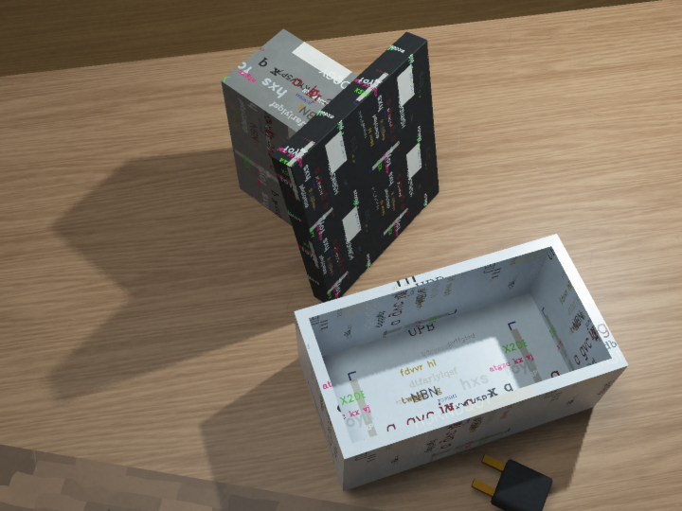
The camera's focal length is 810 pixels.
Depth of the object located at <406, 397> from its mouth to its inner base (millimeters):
84 millimeters
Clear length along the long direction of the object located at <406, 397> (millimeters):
207 millimeters
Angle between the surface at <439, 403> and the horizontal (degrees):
0 degrees
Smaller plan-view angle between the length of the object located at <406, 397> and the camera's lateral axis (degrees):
19 degrees
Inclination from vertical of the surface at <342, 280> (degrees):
12 degrees
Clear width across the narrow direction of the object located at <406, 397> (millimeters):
103 millimeters
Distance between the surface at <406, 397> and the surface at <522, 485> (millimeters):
115 millimeters
